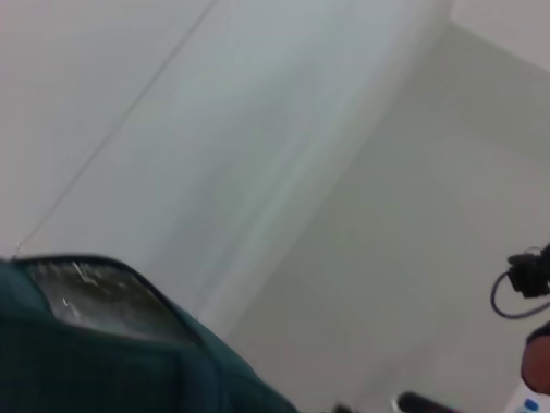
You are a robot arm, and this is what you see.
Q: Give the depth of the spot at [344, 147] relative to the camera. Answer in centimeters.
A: 147.7 centimeters
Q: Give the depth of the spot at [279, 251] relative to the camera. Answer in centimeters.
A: 148.3 centimeters
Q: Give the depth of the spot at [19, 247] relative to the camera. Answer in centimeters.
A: 67.1 centimeters
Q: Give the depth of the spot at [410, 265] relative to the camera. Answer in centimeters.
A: 152.8 centimeters
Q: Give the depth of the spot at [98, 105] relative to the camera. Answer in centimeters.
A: 64.6 centimeters
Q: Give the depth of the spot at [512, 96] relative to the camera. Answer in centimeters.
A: 165.5 centimeters
